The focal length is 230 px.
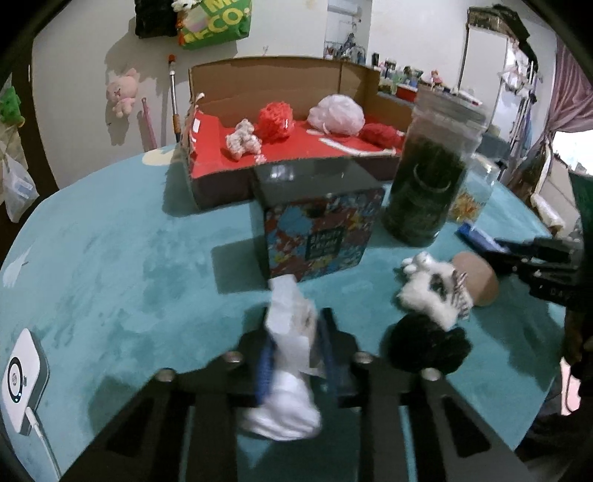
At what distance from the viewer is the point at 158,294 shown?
5.22 inches

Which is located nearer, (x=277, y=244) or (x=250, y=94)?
(x=277, y=244)

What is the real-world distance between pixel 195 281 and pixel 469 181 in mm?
273

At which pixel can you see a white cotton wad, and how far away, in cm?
(284, 412), 7.5 cm

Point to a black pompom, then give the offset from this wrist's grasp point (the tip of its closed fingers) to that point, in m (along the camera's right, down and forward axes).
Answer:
(426, 345), offset (0.064, 0.009, -0.037)

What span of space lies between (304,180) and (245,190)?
0.325 feet

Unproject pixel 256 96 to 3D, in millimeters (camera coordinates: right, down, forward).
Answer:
(-73, -289, 329)

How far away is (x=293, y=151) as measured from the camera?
0.279 metres

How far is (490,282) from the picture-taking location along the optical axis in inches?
5.54

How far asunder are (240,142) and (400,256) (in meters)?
0.224

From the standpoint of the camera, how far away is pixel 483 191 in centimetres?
17.1

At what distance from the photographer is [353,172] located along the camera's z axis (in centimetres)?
12.0

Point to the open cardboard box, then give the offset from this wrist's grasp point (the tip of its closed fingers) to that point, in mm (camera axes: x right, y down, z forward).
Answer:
(274, 80), offset (-40, -353, 185)

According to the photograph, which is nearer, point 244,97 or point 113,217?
point 113,217

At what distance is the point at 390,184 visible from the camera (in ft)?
0.800

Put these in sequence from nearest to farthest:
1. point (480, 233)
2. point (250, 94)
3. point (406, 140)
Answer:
1. point (406, 140)
2. point (480, 233)
3. point (250, 94)

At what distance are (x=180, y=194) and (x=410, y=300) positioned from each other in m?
0.233

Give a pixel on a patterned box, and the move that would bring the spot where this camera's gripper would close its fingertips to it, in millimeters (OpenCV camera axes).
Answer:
(322, 237), offset (14, -45, -8)

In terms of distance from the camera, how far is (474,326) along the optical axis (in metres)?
0.125

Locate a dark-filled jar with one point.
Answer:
(430, 185)

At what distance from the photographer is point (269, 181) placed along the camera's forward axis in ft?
0.353

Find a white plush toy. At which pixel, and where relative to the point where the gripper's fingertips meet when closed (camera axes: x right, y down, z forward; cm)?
(434, 291), offset (9.4, -1.1, 0.3)

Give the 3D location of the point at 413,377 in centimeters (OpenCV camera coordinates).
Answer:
(4.2, 4.3, 6.6)
